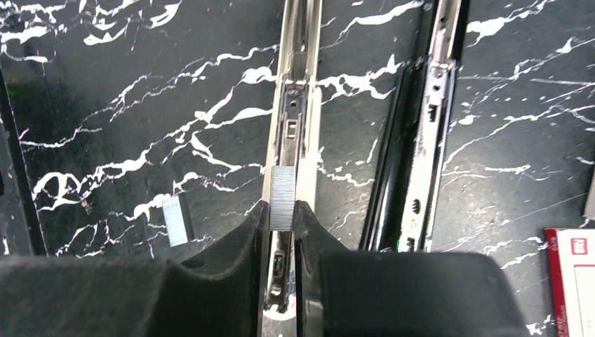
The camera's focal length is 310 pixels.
how far away is the spot at pixel (419, 21) from the camera in this shot
In centimetres, please. Round it. Spell it out.
Answer:
twenty-one centimetres
Say the depth of the white-and-red staple box at (572, 281). In centimetres, please. Round it. Spell it out.
Answer:
seventeen centimetres
Measure the straight-line distance from the spot at pixel (419, 21) to the white-and-red staple box at (572, 281). In centimetres, please. Round it. Spell it out.
Answer:
nineteen centimetres
depth of the spot at pixel (22, 61)
In centimetres, please. Round it. Spell it out.
Answer:
twenty-three centimetres
Find the depth of the spot at pixel (495, 251). In centimetres, please. Round it. Spell it out.
Answer:
nineteen centimetres
